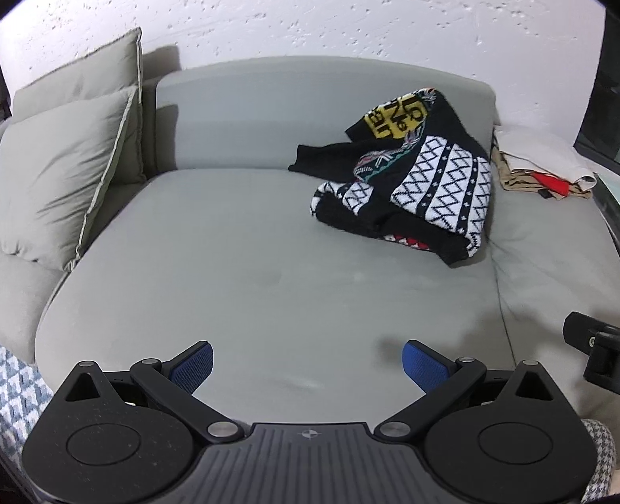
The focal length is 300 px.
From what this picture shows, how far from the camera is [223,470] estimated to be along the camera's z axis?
0.143ft

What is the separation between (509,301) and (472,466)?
0.47 m

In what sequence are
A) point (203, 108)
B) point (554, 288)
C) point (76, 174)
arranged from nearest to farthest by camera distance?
point (554, 288) → point (76, 174) → point (203, 108)

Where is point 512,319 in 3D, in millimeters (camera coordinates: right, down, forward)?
(325, 102, 384)

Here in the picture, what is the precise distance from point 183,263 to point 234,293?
0.13 metres

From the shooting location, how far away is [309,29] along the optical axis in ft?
2.02

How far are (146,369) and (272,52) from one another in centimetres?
84.5

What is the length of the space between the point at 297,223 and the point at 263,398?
1.069 ft

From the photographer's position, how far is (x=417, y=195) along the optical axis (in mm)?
440

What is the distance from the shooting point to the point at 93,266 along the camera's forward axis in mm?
508

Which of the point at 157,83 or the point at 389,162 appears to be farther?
the point at 157,83

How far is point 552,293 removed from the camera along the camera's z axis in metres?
0.36

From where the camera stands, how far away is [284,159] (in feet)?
2.31

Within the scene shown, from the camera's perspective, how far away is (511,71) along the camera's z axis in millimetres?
541

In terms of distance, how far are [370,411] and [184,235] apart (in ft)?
1.51

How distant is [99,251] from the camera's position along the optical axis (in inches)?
21.33

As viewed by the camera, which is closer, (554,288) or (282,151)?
(554,288)

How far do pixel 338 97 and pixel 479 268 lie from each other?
0.48 m

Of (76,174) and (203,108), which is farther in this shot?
(203,108)

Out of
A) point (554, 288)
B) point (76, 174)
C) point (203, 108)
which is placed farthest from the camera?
point (203, 108)

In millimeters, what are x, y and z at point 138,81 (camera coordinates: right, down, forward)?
(-492, -502, 644)

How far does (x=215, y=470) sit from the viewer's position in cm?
4.3

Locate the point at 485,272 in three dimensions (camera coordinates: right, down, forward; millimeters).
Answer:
(312, 32, 458)
